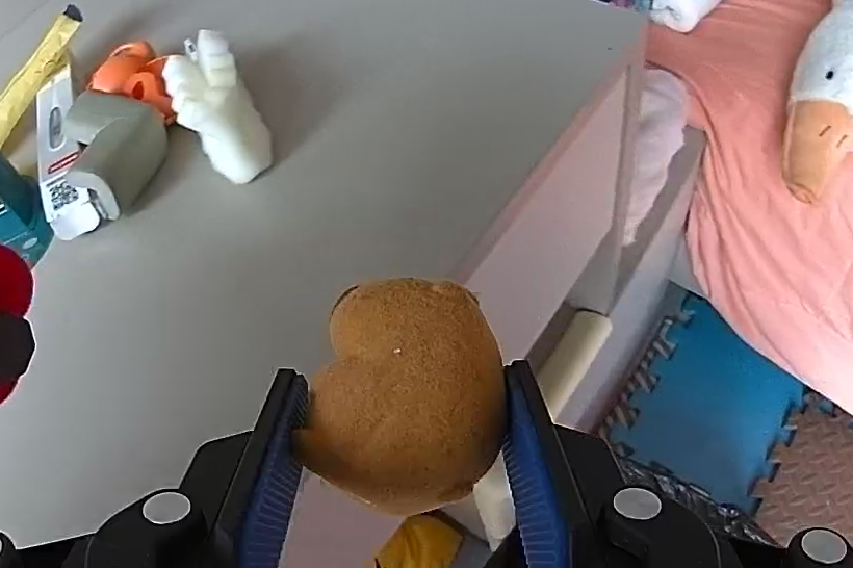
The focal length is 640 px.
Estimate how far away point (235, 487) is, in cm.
8.1
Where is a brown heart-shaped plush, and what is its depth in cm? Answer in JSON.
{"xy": [406, 420], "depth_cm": 10.3}
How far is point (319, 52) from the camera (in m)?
0.358
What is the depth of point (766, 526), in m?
0.759
